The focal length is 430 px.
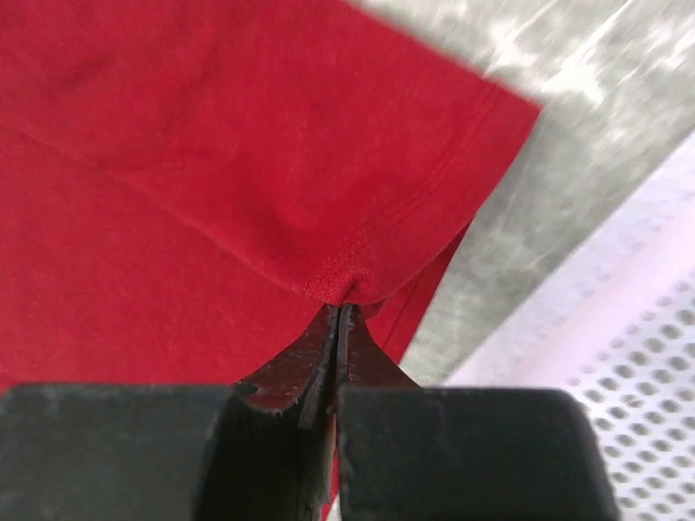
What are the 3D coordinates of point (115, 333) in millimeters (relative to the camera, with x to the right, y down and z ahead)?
(-137, 43, 241)

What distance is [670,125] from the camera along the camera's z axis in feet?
0.586

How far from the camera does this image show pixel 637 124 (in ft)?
0.590

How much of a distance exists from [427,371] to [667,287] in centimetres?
12.2

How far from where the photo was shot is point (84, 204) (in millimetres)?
218

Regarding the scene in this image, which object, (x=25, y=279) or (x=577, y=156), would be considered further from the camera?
(x=25, y=279)

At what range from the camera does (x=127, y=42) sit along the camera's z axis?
186mm

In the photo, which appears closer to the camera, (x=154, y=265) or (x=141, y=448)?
(x=141, y=448)

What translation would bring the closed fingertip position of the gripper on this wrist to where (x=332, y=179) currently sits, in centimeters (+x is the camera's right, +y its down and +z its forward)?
(-0.5, -5.4, 4.7)

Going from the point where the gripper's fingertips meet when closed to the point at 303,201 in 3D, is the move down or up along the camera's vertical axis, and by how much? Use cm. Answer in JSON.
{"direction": "up", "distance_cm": 4.5}

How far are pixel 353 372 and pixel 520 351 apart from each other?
0.160 meters

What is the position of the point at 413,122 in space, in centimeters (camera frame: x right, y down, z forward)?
(2.5, -5.9, 18.5)

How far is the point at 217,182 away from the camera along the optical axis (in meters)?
0.201

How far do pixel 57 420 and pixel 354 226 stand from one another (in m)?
0.161

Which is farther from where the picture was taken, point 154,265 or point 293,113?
point 154,265

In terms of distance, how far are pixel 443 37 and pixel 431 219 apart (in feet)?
0.250

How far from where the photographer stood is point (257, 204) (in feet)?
0.662

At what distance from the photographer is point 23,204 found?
221 millimetres

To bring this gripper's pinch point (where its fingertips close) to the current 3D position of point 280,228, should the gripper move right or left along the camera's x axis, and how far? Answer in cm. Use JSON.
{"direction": "left", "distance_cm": 3.0}

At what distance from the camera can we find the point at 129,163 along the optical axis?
8.00 inches

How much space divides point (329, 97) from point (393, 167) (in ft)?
0.136

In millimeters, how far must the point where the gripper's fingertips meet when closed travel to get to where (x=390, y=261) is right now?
43

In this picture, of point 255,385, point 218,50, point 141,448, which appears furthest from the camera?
point 218,50

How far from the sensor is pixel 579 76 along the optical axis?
17.6 cm

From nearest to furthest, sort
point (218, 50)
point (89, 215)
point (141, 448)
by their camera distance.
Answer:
point (141, 448) → point (218, 50) → point (89, 215)

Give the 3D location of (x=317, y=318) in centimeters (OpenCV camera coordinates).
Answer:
(-1.1, 1.8, 12.6)

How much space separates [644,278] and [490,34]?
0.133 metres
